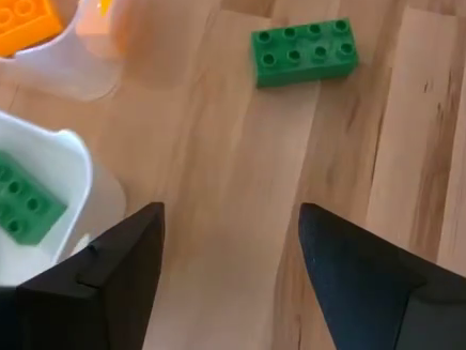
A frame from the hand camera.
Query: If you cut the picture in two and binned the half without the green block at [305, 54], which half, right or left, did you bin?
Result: left
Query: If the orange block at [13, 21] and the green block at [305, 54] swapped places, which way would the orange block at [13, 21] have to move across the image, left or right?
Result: right
